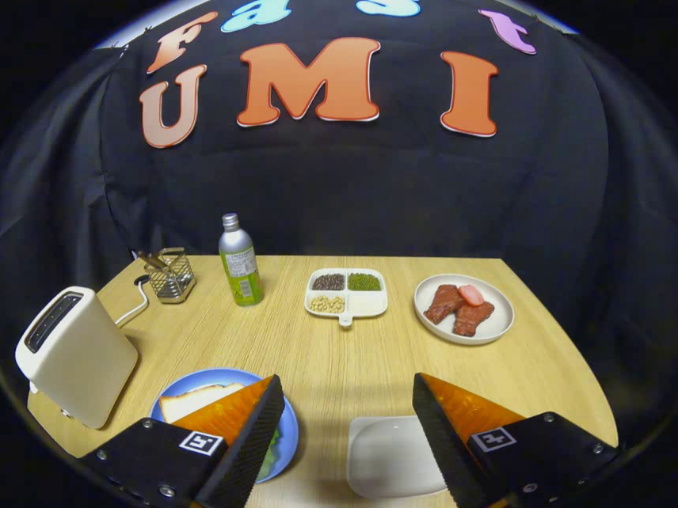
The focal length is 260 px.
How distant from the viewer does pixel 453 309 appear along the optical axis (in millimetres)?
440

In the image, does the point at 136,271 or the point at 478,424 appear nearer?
the point at 478,424

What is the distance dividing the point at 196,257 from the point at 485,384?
2.586 ft

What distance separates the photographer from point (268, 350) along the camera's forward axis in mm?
388

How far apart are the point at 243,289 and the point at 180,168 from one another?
1.827 feet

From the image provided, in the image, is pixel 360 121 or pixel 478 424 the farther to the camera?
pixel 360 121

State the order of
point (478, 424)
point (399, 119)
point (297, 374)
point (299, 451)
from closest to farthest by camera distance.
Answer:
point (478, 424)
point (299, 451)
point (297, 374)
point (399, 119)

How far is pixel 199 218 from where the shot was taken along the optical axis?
0.773 m

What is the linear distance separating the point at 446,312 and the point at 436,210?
35.3cm

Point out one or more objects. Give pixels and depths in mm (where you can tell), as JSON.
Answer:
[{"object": "bread slice", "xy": [197, 400]}, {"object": "upright toaster", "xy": [74, 355]}, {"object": "blue plate", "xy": [288, 437], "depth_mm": 224}]

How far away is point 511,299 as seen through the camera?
48.4 cm

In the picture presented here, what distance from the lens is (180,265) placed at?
0.532 metres

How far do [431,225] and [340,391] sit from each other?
55.0cm

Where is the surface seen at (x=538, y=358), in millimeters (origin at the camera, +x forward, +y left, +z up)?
(318, -350, -202)

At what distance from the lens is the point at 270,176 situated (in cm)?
66.7

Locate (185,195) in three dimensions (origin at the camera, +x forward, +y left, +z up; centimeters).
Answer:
(73.2, 50.4, 23.3)

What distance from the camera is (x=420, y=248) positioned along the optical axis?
0.726 metres

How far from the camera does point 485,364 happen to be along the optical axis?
33.2 cm
